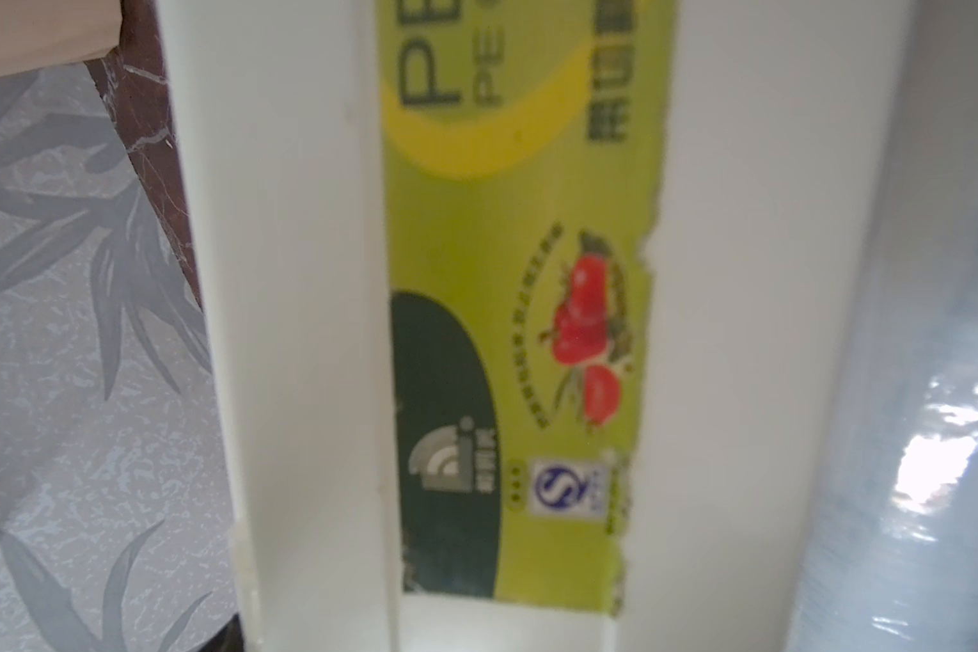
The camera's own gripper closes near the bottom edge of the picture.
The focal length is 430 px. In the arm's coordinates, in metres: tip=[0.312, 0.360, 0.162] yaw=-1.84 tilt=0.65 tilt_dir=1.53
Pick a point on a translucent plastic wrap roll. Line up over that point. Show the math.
Translucent plastic wrap roll: pixel (966, 414)
Where the gripper would land: (646, 391)
Gap right in the image ≈ 0.074 m
Gap up in the image ≈ 0.029 m (measured in the arm's xy plane; from this camera angle, the point appears below the landing spot)
Image right, in the arm's axes = (cos(yaw), sin(yaw)) = (cos(-1.84), sin(-1.84)) = (-0.266, -0.964)
Image up, in the arm's axes = (-sin(yaw), cos(yaw)) = (0.964, -0.266)
Move = gap right × image right + gap up × image up = 0.074 × (-0.266, -0.964) + 0.029 × (0.964, -0.266) = (0.008, -0.079) m
Target = tip + move = (0.312, 0.360) + (0.008, -0.079) = (0.320, 0.281) m
Length of the move = √(0.008² + (-0.079)²) = 0.079 m
Lined up before moving (within 0.02 m)? 0.079 ≥ 0.02, so no
